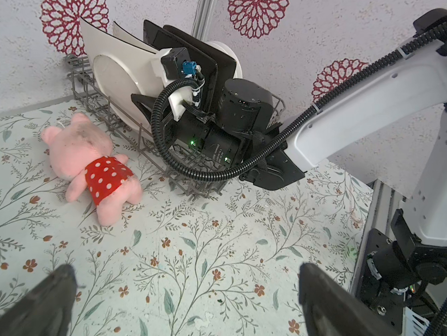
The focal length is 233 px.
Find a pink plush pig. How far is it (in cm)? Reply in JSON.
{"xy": [92, 164], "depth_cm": 40.1}
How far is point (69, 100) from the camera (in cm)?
60.7
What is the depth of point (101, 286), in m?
0.334
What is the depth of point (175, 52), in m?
0.307
